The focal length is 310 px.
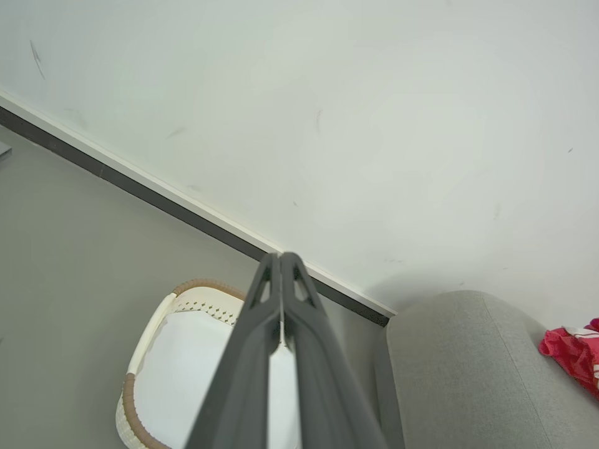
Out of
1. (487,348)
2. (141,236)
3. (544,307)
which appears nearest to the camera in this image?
(487,348)

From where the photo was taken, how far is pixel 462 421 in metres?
0.49

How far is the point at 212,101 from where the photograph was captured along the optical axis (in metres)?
0.55

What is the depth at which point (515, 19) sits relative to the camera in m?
0.47

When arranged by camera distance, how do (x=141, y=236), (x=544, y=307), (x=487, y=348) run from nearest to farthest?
(x=487, y=348)
(x=141, y=236)
(x=544, y=307)

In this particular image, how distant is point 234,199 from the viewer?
0.68 meters

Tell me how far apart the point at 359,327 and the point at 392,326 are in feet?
0.50

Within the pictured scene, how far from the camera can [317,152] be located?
608mm

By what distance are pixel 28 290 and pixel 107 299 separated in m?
0.11

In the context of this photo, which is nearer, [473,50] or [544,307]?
[473,50]

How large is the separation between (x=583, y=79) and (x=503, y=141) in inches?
5.50

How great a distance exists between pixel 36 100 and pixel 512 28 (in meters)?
0.84

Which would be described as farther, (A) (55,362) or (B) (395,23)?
(B) (395,23)

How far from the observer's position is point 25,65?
51.3 centimetres

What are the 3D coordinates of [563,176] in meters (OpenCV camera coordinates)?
(0.514, -0.094, 0.622)

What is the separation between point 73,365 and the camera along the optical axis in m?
0.40

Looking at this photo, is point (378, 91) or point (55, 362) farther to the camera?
point (378, 91)

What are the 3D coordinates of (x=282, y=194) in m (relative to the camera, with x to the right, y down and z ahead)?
(-0.038, -0.065, 0.671)

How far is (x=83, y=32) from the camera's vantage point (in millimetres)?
484

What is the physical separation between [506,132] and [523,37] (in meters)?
0.15

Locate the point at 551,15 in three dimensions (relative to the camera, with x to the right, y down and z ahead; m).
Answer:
(0.370, -0.307, 0.466)

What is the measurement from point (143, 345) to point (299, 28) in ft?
1.65

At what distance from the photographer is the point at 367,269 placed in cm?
80.0
